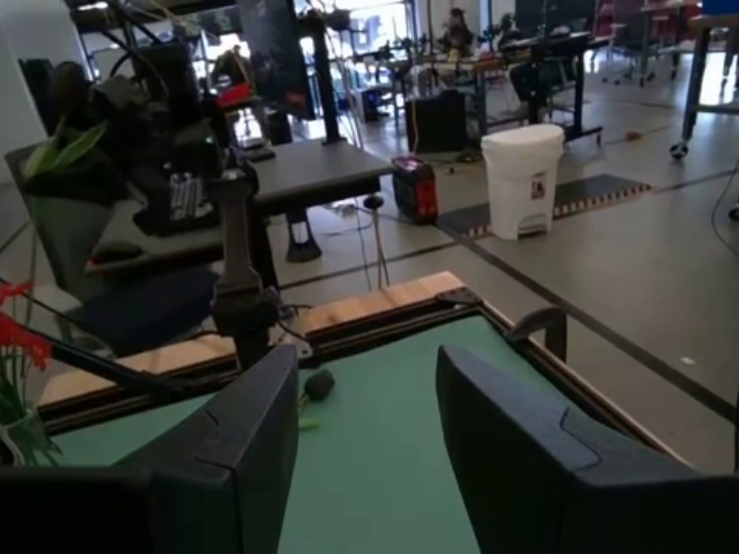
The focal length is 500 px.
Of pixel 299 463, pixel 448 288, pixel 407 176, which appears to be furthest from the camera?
pixel 407 176

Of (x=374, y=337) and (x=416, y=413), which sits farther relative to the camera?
(x=374, y=337)

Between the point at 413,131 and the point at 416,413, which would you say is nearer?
the point at 416,413

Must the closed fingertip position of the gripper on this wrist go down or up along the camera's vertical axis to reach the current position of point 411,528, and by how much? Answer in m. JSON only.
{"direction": "down", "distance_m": 0.232}

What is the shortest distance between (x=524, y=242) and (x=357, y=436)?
106.19 inches

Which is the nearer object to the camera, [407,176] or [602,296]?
[602,296]

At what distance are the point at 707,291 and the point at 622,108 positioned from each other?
3.76 m

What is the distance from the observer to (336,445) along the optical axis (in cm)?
60.9

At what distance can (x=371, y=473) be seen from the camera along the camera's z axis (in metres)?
0.57

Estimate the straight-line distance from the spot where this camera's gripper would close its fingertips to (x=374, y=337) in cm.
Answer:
69.5

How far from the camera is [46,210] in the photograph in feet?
5.22

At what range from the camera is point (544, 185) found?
3065 millimetres

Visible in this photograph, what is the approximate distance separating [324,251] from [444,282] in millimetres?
2489

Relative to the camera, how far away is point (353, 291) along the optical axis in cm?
281.0

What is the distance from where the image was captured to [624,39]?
5.46 meters

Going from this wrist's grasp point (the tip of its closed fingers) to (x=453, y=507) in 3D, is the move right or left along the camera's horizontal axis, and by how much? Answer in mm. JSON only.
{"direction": "right", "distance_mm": 84}

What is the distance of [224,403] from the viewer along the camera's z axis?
0.243 ft

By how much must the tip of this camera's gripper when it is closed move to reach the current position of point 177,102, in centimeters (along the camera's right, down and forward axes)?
(-20.3, -20.3, 40.0)

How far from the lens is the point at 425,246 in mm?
3219

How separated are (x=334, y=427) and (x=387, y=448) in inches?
3.02

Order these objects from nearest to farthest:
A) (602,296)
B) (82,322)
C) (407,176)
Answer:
(82,322), (602,296), (407,176)

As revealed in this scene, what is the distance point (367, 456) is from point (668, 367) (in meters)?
1.79

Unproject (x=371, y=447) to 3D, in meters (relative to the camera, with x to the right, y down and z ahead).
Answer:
(0.002, 0.204, 0.601)

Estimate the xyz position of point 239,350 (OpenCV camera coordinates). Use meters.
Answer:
(-0.198, 0.111, 0.743)

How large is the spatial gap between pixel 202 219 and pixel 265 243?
0.590ft

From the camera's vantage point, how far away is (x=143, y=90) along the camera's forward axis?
0.45 m

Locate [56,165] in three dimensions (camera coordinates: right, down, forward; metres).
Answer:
(-0.287, -0.102, 0.432)
